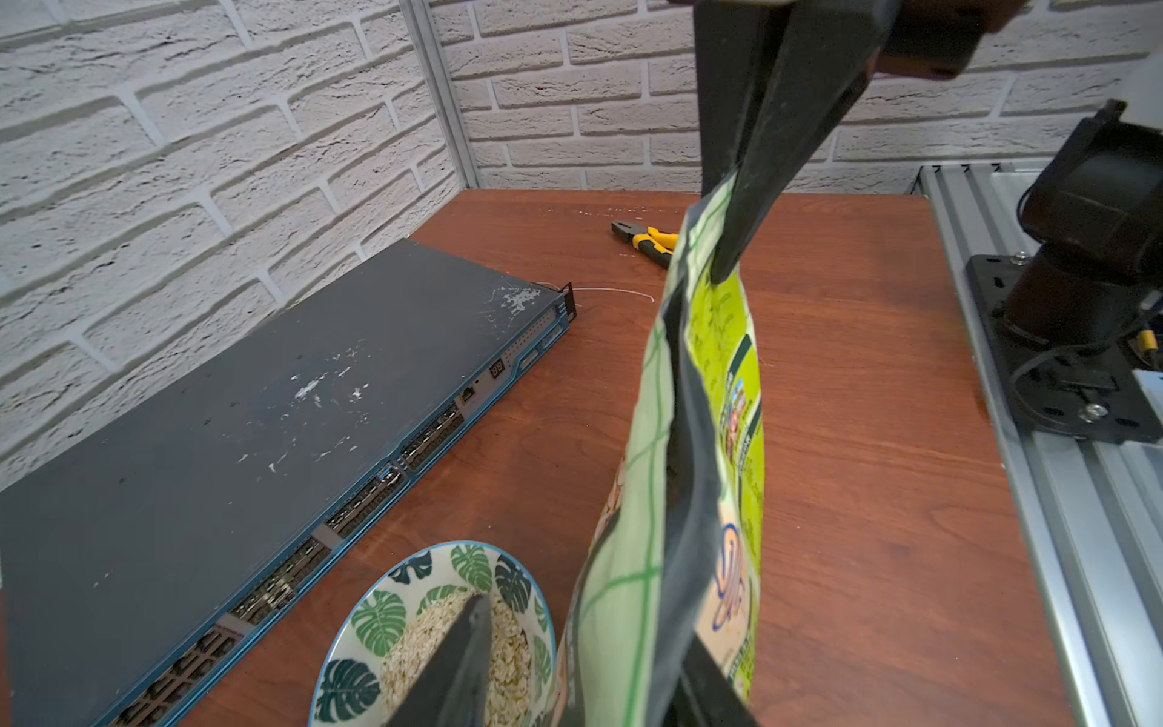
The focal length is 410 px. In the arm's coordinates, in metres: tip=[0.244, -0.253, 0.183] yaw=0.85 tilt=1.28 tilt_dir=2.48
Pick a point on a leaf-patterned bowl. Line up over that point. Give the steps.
Leaf-patterned bowl: at (454, 566)
Where the gripper would land: below the picture
Error right in the picture ≈ -0.096 m
Error up in the picture ≈ 0.069 m
Picture right, in the arm's axes = (cos(yaw), sin(yaw)) = (cos(0.85), sin(0.85)) = (0.660, 0.751)
Picture up, in the arm's axes = (-sin(yaw), cos(yaw)) = (-0.751, 0.660)
Move = error right * picture right + error up * picture up = -0.096 * (0.660, 0.751) + 0.069 * (-0.751, 0.660) = (-0.115, -0.027) m
Goal = tip + move = (0.244, -0.253) + (-0.115, -0.027) = (0.129, -0.280) m
Distance to move = sqrt((-0.115)^2 + (-0.027)^2) = 0.118 m
Already lined up (within 0.02 m)? 0.118 >= 0.02, so no
